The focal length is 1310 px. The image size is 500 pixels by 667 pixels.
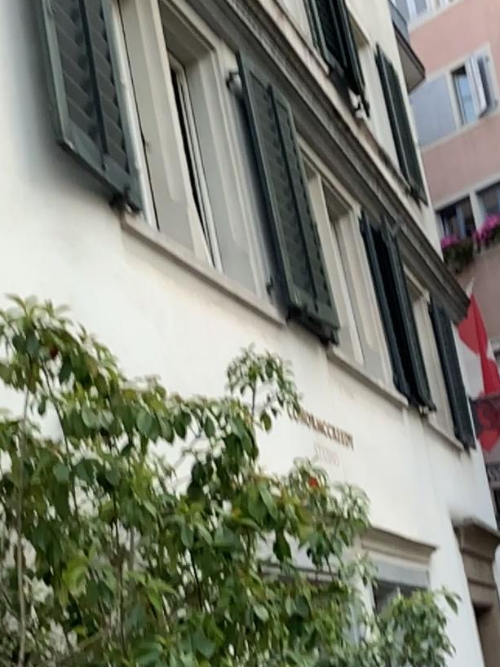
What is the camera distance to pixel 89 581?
2688 millimetres

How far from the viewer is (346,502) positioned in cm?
331

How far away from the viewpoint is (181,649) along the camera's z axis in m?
2.66

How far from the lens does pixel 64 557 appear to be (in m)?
2.70

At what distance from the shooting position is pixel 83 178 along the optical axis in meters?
4.86

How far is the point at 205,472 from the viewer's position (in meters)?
3.00

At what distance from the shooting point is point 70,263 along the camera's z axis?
460 centimetres

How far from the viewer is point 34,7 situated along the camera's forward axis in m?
4.84
